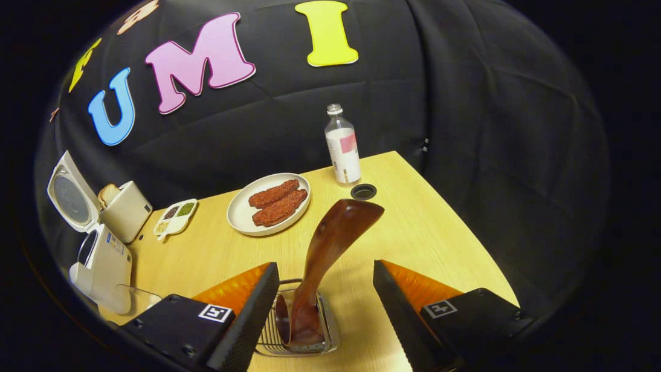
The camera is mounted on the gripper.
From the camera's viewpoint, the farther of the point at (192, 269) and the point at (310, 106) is the point at (310, 106).
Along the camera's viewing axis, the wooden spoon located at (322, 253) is 11 centimetres out.
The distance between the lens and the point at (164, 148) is 48 centimetres.
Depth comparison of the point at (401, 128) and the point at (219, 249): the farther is the point at (401, 128).
